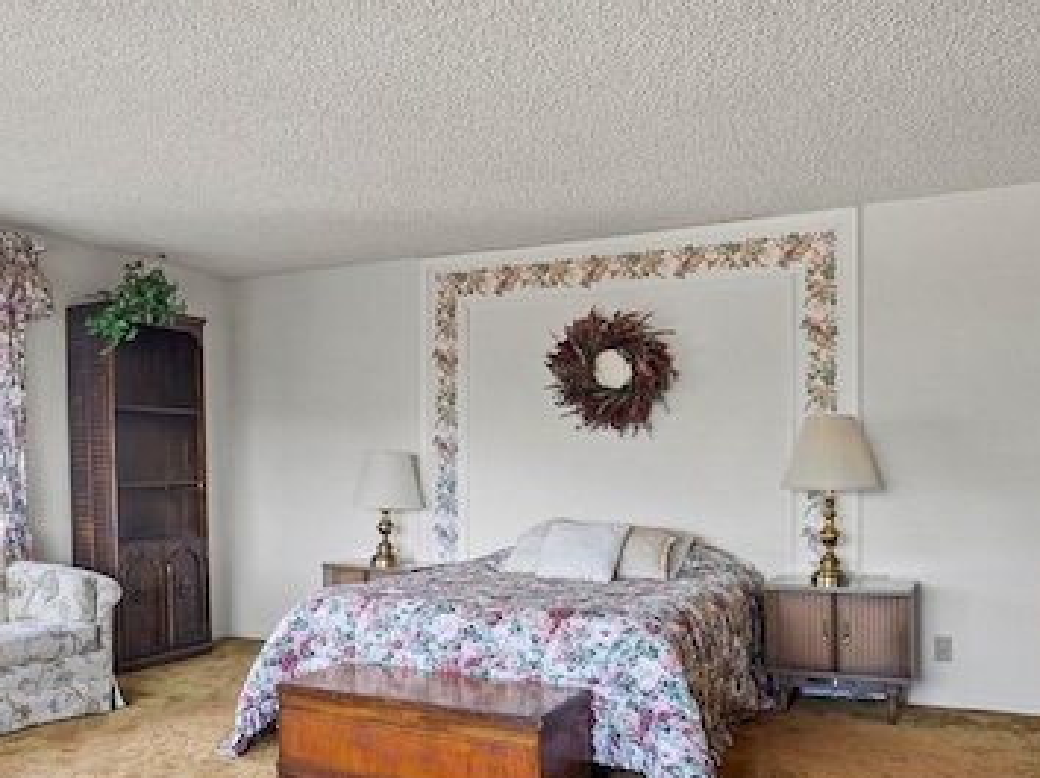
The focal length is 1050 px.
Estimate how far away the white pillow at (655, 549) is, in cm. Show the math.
Edge pixels: (620, 552), (690, 552)
True span ≈ 32.5 cm
Span in the image = 690 - 620 = 70 px
Depth = focal length · true span / span in the image = 1050 · 32.5 / 70 = 487.5 cm
